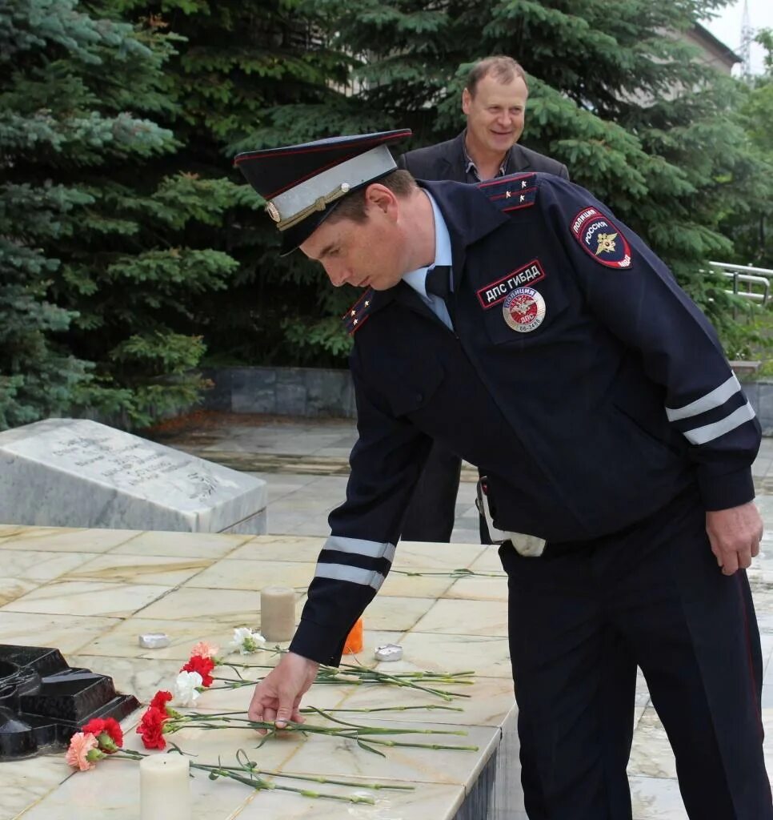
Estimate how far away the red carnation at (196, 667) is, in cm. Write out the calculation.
Edges: (185, 662), (213, 681)
True span ≈ 7.7 cm
Span in pixels = sqrt((213 - 185)^2 + (681 - 662)^2) = 34 px
Focal length ≈ 1310 px
Distance from the camera = focal length * true span / span in pixels = 1310 * 7.7 / 34 = 296.7 cm
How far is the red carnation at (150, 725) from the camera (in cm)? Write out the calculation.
Edges: (152, 705), (152, 751)
True span ≈ 9.3 cm
Span in pixels = 751 - 705 = 46 px
Distance from the camera = focal length * true span / span in pixels = 1310 * 9.3 / 46 = 264.8 cm
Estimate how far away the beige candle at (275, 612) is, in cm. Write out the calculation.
Edges: (279, 587), (276, 643)
True span ≈ 15.1 cm
Span in pixels = sqrt((279 - 276)^2 + (643 - 587)^2) = 56 px
Distance from the camera = focal length * true span / span in pixels = 1310 * 15.1 / 56 = 353.2 cm
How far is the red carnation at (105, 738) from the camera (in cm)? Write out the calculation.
Edges: (82, 731), (122, 731)
True span ≈ 8.4 cm
Span in pixels = 122 - 82 = 40 px
Distance from the camera = focal length * true span / span in pixels = 1310 * 8.4 / 40 = 275.1 cm
